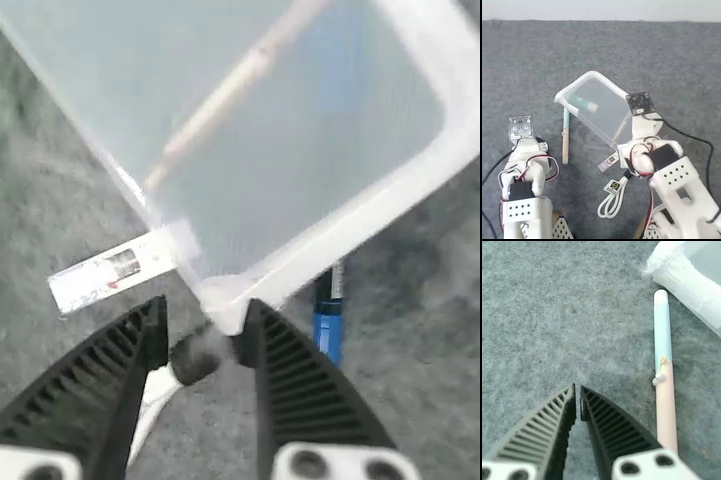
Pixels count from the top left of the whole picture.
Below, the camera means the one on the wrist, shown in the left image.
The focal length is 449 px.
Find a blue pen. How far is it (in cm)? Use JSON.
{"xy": [328, 324], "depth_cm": 17.6}
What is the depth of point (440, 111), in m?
0.173
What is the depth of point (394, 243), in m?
0.176
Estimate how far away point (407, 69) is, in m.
0.174
